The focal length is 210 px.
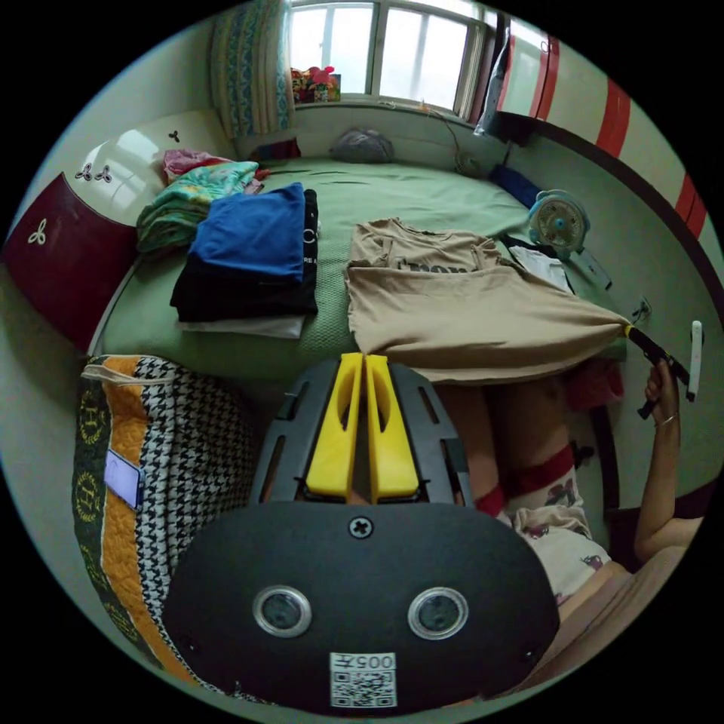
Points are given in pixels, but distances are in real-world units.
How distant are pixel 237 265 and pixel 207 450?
1.365ft

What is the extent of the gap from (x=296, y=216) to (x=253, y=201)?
0.430 ft

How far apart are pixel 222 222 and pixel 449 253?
573mm

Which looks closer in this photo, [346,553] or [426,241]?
[346,553]

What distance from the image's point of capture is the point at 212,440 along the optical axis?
43.8cm

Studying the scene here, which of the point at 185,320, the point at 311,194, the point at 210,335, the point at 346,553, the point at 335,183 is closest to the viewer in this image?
the point at 346,553

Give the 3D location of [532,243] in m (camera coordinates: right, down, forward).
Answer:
(0.743, -0.548, 0.680)

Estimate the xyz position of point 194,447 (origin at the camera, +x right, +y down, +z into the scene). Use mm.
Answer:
(-389, 184, 366)

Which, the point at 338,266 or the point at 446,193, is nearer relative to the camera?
the point at 338,266

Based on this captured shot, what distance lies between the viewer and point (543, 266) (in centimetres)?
54.4

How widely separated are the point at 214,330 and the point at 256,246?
7.39 inches

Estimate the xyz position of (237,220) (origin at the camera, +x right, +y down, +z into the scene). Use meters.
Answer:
(-0.274, -0.310, 0.339)

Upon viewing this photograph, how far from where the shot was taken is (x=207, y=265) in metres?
0.28

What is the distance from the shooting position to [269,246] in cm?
36.5

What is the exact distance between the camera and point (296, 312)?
400mm

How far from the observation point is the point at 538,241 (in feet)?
2.24

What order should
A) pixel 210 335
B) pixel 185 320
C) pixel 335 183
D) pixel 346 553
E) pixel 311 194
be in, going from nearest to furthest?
pixel 346 553, pixel 185 320, pixel 210 335, pixel 311 194, pixel 335 183

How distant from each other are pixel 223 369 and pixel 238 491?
36.9cm

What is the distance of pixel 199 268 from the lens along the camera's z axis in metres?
0.28

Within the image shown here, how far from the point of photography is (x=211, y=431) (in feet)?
1.45

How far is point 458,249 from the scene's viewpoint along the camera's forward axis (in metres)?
0.54

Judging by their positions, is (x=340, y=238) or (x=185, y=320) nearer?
(x=185, y=320)

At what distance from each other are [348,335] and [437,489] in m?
0.38
